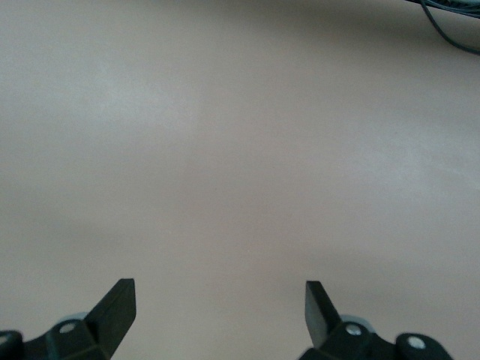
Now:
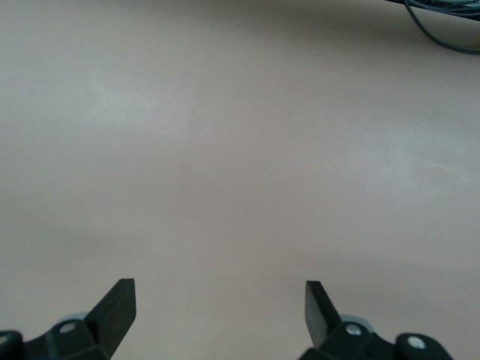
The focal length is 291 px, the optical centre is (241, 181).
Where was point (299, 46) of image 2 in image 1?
[312, 44]
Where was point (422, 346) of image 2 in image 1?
on the gripper
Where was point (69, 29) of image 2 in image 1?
[78, 21]
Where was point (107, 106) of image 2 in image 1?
[115, 101]
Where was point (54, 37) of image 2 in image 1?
[63, 28]
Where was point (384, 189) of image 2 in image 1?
[394, 192]
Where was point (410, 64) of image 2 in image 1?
[425, 65]
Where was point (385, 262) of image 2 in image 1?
[392, 265]
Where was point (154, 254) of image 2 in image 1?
[160, 252]
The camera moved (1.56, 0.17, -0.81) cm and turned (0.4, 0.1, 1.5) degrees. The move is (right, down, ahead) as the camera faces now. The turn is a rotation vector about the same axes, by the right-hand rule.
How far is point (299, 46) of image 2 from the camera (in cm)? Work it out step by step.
In image 1: (312, 44)
Lens distortion: small
Without the rotation = (312, 44) rotated by (-0.4, -0.1, -1.5) degrees = (308, 45)
Disparity in x = 308 - 299 = 9 px, too small to triangulate
Estimated depth ≈ 55.8 cm
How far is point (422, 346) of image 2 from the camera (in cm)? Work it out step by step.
In image 1: it moves with the camera, so can't triangulate
Estimated depth ≈ 9.3 cm
